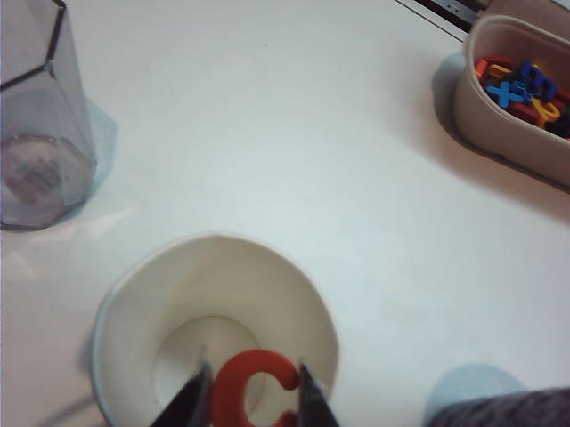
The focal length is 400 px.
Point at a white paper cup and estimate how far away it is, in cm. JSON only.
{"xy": [223, 295], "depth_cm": 17.8}
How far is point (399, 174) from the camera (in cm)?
28.0
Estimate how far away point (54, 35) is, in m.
0.14
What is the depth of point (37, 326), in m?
0.19
